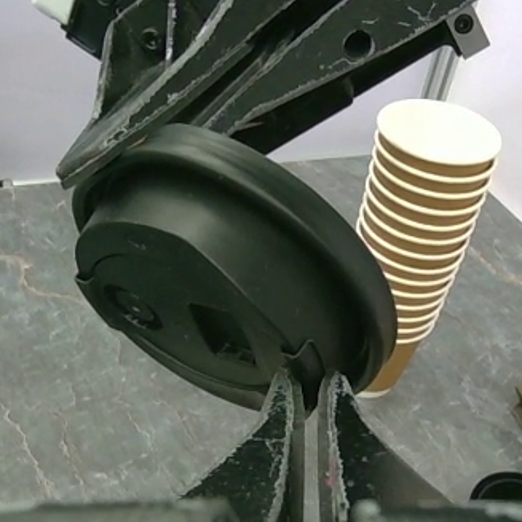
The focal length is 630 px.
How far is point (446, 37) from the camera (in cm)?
18.7
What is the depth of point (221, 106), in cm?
15.7
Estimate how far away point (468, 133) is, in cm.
43.7
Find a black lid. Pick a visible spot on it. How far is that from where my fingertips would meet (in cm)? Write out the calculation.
Where the fingertips would meet: at (314, 390), depth: about 14.9 cm
Black lid: at (214, 257), depth: about 12.8 cm
Forward = object depth - fingertip depth = 12.8 - 14.9 = -2.1 cm
Right of the fingertips: about -2.0 cm
Down from the fingertips: about -3.0 cm
Distance = sqrt(forward^2 + right^2 + down^2) = sqrt((-2.1)^2 + (-2.0)^2 + (-3.0)^2) = 4.2 cm
